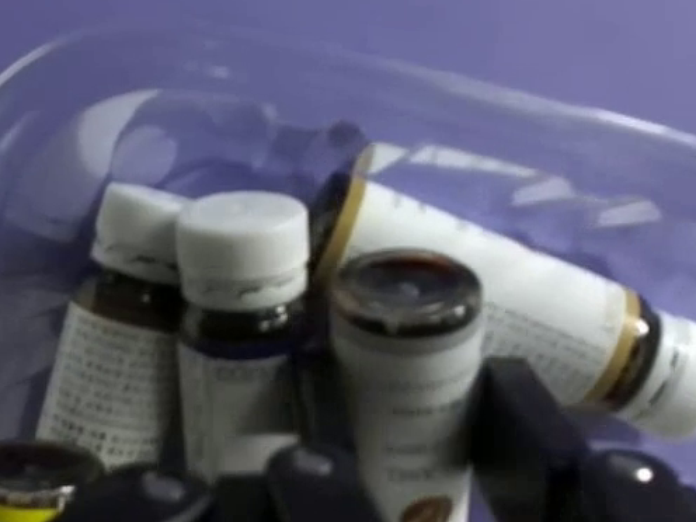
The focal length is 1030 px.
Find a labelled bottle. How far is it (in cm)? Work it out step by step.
Position in the image: (240, 233)
Endpoints: (180, 335), (303, 335)
Span in the image = 303 - 180 = 123 px
Real span: about 2.1 cm
Depth = focal length * real span / span in the image = 1030 * 2.1 / 123 = 17.6 cm
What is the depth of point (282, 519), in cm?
11.5
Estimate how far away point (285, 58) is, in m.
0.194
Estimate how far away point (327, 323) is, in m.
0.174
